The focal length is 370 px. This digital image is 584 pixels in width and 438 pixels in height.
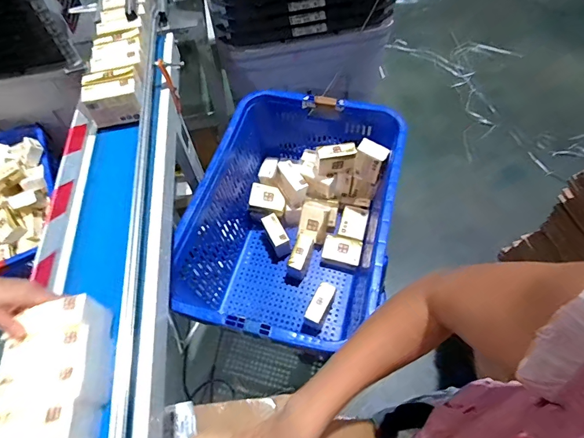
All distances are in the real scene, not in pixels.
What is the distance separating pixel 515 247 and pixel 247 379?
1.002 m

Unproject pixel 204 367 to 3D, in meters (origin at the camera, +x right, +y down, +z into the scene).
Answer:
(-0.333, 0.570, 1.405)

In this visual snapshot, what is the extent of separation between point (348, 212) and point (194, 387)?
85.9 cm

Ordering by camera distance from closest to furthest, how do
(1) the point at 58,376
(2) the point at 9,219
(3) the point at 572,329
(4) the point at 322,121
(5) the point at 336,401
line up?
(3) the point at 572,329, (5) the point at 336,401, (1) the point at 58,376, (4) the point at 322,121, (2) the point at 9,219

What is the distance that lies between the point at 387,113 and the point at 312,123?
245 millimetres

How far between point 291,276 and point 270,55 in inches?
32.89

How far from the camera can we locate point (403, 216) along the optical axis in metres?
1.666

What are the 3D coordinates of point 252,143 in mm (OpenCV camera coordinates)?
(-130, -249, 1206)

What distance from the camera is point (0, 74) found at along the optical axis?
141.4cm

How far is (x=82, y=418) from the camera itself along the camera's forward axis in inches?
19.92

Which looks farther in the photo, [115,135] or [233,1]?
[233,1]

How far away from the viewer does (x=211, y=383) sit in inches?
53.86

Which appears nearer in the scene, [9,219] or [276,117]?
[276,117]

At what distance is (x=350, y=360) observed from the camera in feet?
1.330

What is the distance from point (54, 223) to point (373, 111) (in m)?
0.842

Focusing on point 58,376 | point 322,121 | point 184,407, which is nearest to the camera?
point 58,376

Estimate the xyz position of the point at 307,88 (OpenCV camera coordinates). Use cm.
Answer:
(6.9, -55.2, 154.6)

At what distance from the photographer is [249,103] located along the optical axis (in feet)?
3.660

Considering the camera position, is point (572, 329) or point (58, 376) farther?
point (58, 376)

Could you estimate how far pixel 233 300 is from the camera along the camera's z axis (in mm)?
1160

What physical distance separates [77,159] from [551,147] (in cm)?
200.4

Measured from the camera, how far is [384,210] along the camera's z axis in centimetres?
88.5

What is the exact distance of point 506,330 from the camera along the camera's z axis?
0.847 feet
